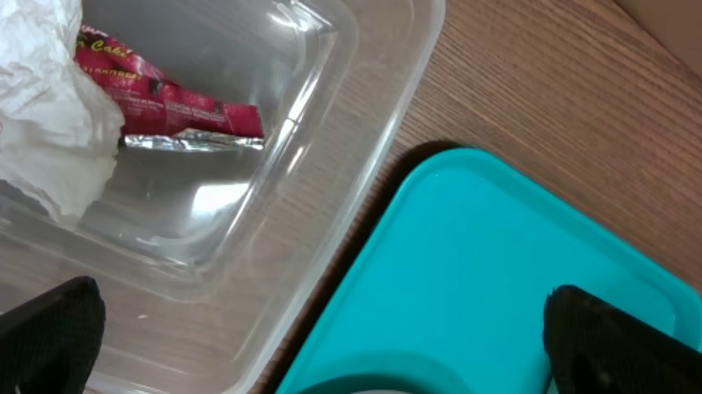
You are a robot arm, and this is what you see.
How far past the fingertips, in the pointing direction, is the red sauce packet? (Unit: cm) A rough figure will do.
Answer: 13 centimeters
What left-right shift would put the TCP in line with the teal tray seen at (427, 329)? (Unit: cm) A rough figure will do.
Answer: 7 centimeters right
What's the along-axis gap between the gripper tips and the teal tray? (Unit: cm) A rough figure will do.
Answer: 15 centimeters
Does the extended centerline of the gripper come within 2.9 centimeters of the red sauce packet? Yes or no?
Answer: No
